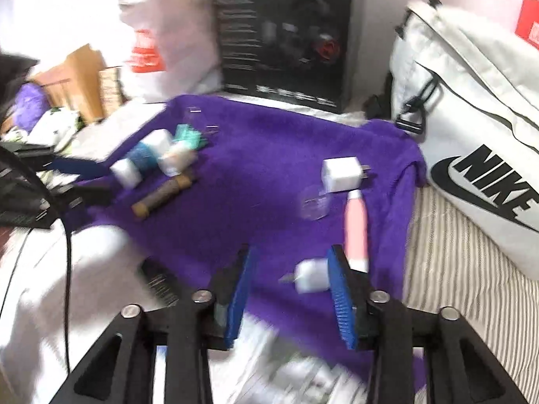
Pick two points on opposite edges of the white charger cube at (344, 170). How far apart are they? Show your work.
Actual span ≈ 3.3 cm
Edges: (343, 157), (346, 190)
Span in the image = √((346 - 343)² + (190 - 157)²) = 33 px
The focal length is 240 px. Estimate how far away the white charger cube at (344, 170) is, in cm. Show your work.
Depth = focal length · actual span / span in the image = 240 · 3.3 / 33 = 24.0 cm
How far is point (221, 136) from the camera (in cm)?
30.1
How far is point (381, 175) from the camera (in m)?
0.243
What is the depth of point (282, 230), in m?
0.211
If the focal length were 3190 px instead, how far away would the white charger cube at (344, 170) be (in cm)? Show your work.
Depth = focal length · actual span / span in the image = 3190 · 3.3 / 33 = 319.0 cm
